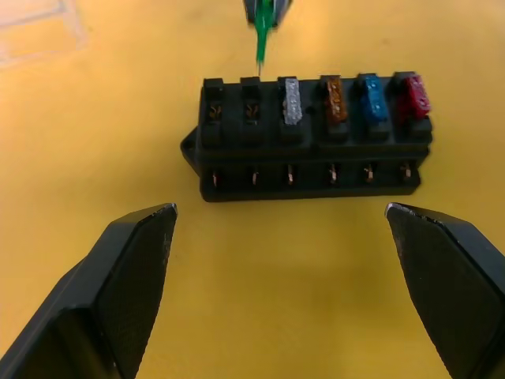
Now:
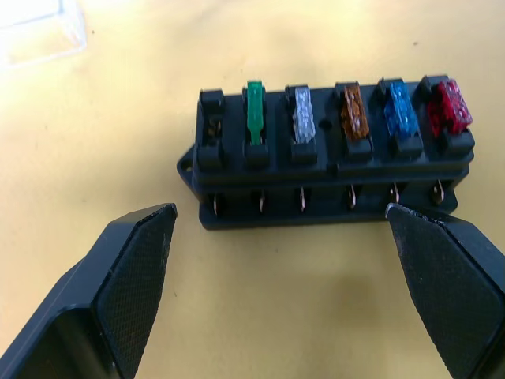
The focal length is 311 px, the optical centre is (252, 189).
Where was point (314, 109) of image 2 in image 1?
[301, 97]
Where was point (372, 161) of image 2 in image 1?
[349, 141]
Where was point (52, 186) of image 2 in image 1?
[59, 168]
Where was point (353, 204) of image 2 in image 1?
[333, 180]
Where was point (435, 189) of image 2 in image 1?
[402, 167]
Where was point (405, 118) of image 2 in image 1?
[377, 106]
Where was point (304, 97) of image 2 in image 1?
[293, 86]
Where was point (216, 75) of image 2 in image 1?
[208, 67]
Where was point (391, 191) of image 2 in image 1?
[365, 169]
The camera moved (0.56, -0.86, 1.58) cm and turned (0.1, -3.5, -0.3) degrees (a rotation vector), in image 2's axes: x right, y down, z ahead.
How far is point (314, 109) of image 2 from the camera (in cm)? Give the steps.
Same point in image 1: (301, 97)
Lens distortion: small
Without the rotation = (301, 97) rotated by (-0.1, 3.5, 0.3) degrees = (321, 97)
Parallax in y = 97 - 109 = -12 px
Pixels from centre = 97 - 189 = -92 px
Depth = (focal length × move down - pixels from centre × move ahead) / parallax = (311 × (-0.86) - (-92) × 1.58) / (-12) = (-267.46 - (-145.36)) / (-12) = -122.1 / (-12) = 10.2 cm
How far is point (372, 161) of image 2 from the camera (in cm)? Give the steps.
Same point in image 1: (349, 141)
Lens distortion: small
Without the rotation = (349, 141) rotated by (-0.1, 3.5, 0.3) degrees = (371, 141)
Parallax in y = 141 - 161 = -20 px
Pixels from centre = 141 - 189 = -48 px
Depth = (focal length × move down - pixels from centre × move ahead) / parallax = (311 × (-0.86) - (-48) × 1.58) / (-20) = (-267.46 - (-75.84)) / (-20) = -191.62 / (-20) = 9.6 cm
